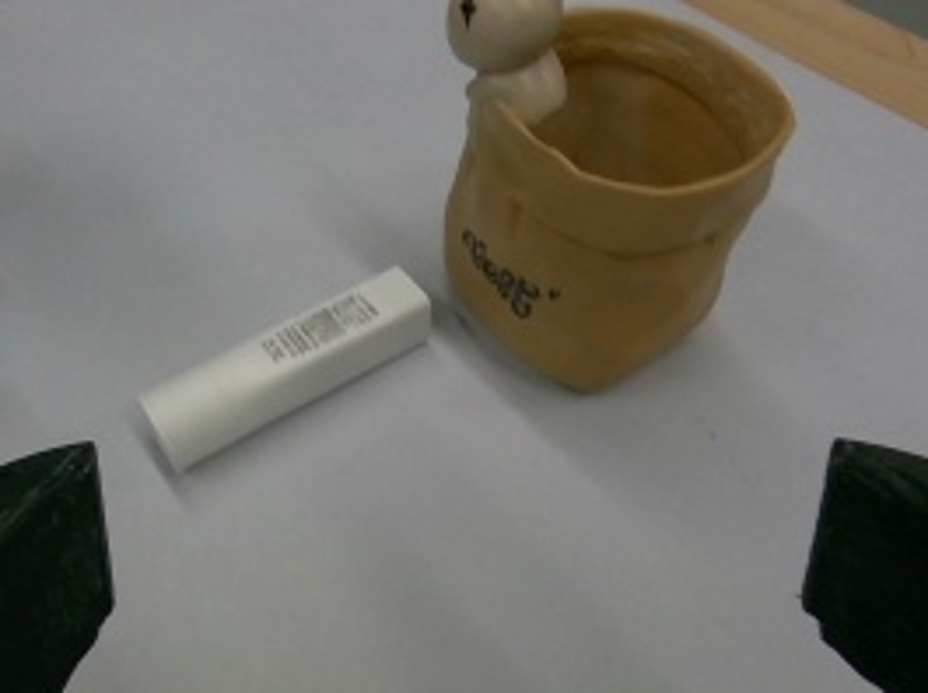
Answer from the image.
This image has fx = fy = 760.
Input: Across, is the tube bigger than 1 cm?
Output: yes
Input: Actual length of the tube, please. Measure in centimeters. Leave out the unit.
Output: 8.6
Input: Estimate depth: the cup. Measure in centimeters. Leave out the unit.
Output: 17.5
